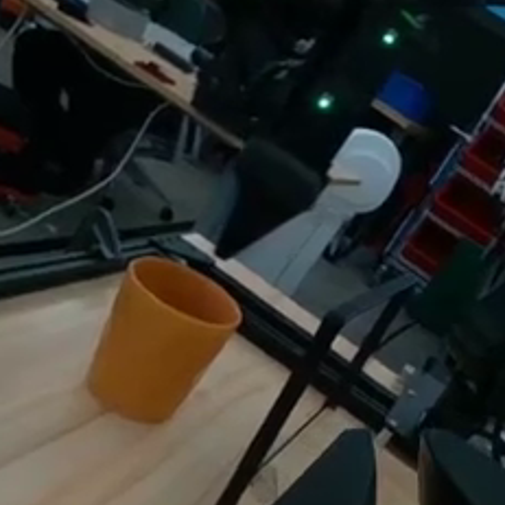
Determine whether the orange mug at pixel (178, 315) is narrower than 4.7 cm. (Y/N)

N.

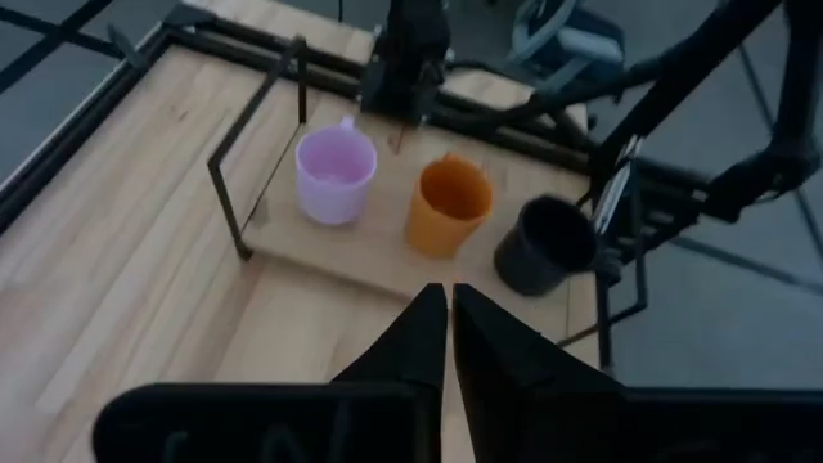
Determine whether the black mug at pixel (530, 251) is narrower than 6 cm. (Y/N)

N.

